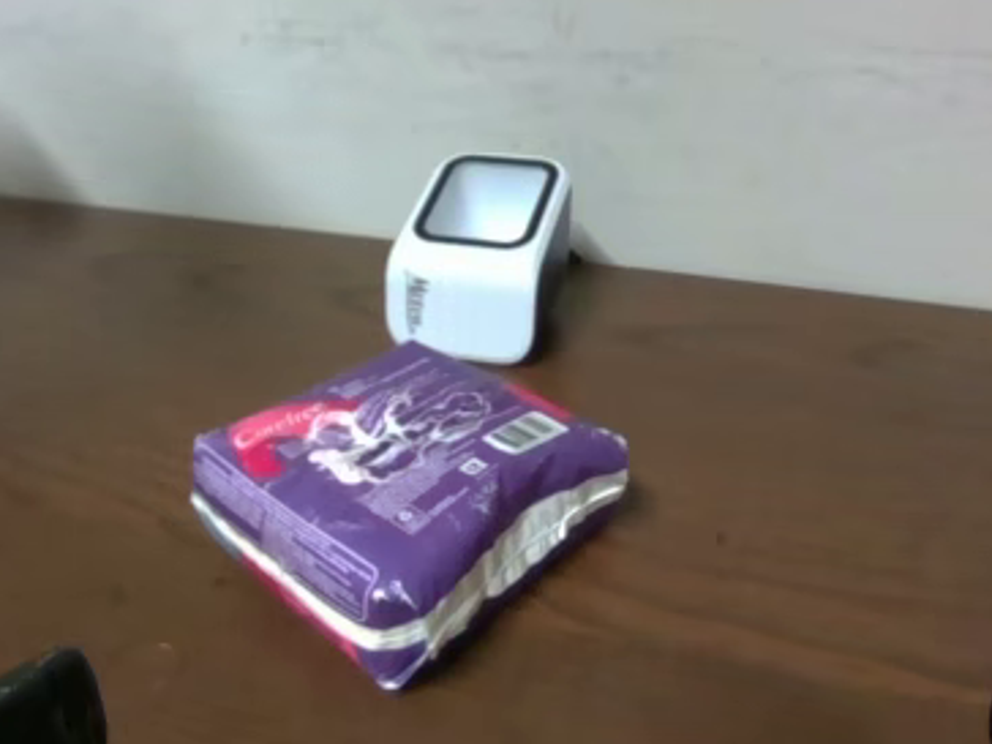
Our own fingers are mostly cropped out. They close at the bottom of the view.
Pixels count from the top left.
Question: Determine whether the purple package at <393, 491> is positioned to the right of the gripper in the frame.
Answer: no

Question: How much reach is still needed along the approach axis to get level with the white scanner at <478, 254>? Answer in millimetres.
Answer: 396 millimetres in the pointing direction.

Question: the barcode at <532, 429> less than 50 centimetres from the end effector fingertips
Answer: yes

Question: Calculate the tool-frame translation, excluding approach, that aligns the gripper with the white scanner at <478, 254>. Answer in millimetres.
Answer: The alignment correction needed for the white scanner at <478, 254> in the end effector's frame is 33 millimetres to the left and 55 millimetres down.

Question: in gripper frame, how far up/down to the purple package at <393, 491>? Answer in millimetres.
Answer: For the arm to point straight at the purple package at <393, 491>, its up/down shift in the gripper's frame is 84 millimetres down.

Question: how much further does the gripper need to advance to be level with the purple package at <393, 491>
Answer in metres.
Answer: 0.194 metres forward.

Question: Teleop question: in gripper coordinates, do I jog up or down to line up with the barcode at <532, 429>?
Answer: In the gripper's frame, pointing straight at the barcode at <532, 429> requires the gripper to move down.

